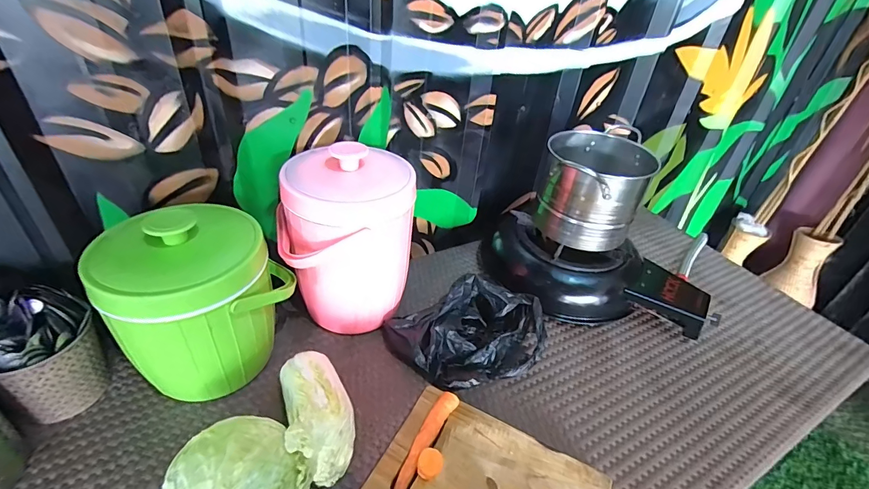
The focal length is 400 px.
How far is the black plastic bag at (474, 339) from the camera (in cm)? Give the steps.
Endpoints: (382, 332), (545, 332)
Actual size ≈ 29.8 cm
Apparent size = 545 - 382 = 163 px
Depth = focal length * actual size / apparent size = 400 * 29.8 / 163 = 73.1 cm
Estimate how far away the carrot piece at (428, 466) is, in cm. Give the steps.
Endpoints: (429, 447), (429, 480)
Actual size ≈ 4.5 cm
Apparent size = 480 - 447 = 33 px
Depth = focal length * actual size / apparent size = 400 * 4.5 / 33 = 54.5 cm
